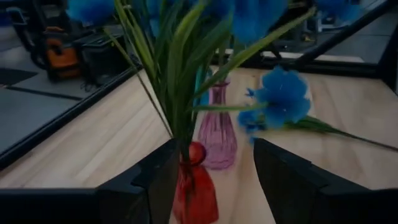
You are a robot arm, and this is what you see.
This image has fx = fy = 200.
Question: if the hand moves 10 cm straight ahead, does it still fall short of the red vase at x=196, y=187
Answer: No

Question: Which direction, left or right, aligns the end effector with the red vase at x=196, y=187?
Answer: left

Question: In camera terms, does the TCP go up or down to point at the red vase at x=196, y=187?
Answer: down

